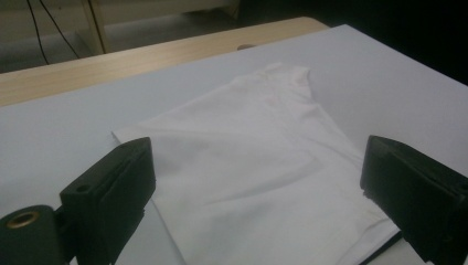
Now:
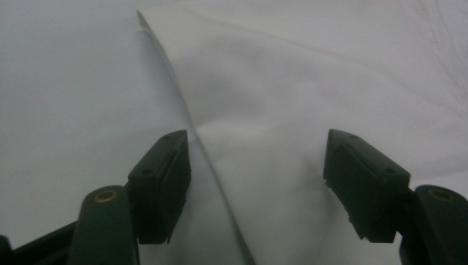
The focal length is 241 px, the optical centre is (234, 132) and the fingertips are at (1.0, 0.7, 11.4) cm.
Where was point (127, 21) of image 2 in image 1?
[106, 137]
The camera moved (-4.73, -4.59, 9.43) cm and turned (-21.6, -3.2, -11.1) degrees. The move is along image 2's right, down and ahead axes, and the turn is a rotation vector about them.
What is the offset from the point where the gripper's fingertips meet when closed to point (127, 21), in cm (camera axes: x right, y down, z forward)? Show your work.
Same point in image 1: (106, 137)
Lens distortion: small
Corrected for the turn = (106, 137) rotated by (21.6, 3.2, 11.1) degrees = (123, 18)
Shift in x = 123 − 127 = -4 px, too small to triangulate
Depth by eye ≈ 12.6 cm
Right of the camera = (x − centre x) × depth ÷ focal length = (127 − 234) × 12.6 ÷ 241 = -5.6 cm
Down from the camera = (y − centre y) × depth ÷ focal length = (21 − 132) × 12.6 ÷ 241 = -5.8 cm
From the fingertips = (right, down, depth) − fingertips = (-5.6, -5.8, 12.6) − (1.0, 0.7, 11.4) = (-6.6, -6.5, 1.2) cm
Is that point where the fingertips would close? no
